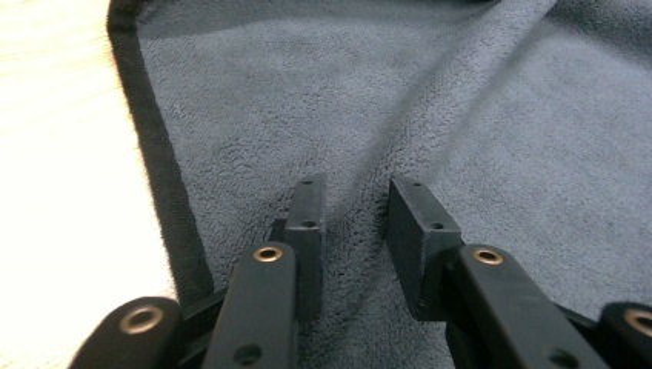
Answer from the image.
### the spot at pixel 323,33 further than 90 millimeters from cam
Yes

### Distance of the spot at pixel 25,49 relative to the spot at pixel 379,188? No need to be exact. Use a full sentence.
The actual distance between the spot at pixel 379,188 and the spot at pixel 25,49 is close to 145 millimeters.

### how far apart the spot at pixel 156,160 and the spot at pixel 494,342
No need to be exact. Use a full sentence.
The distance separating the spot at pixel 156,160 and the spot at pixel 494,342 is roughly 95 millimeters.

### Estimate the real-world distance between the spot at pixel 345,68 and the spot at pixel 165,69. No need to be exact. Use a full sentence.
The distance from the spot at pixel 345,68 to the spot at pixel 165,69 is 71 millimeters.

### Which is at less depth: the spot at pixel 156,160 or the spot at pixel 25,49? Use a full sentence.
Between the spot at pixel 25,49 and the spot at pixel 156,160, the nearer to the camera turns out to be the spot at pixel 156,160.

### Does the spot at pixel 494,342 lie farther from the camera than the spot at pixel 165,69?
No

